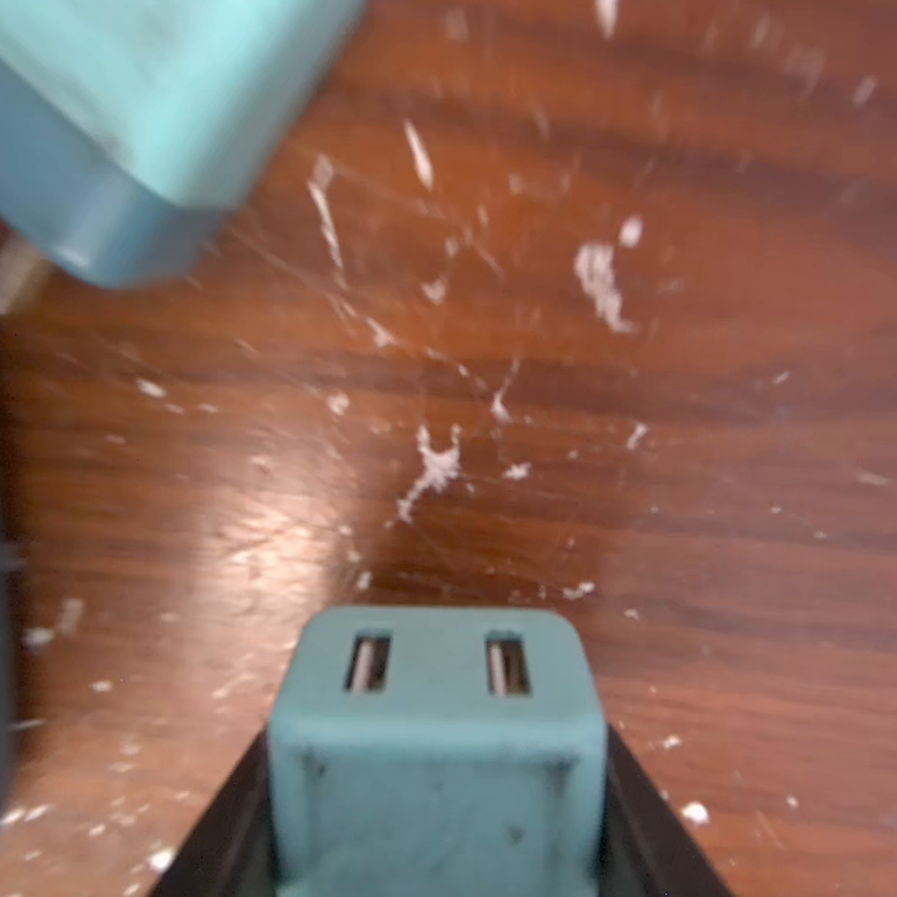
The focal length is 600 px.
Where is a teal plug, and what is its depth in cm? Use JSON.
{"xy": [437, 723], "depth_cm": 7.0}
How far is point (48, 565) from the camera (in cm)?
11.4
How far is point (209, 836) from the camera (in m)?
0.074
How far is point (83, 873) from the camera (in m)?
0.139
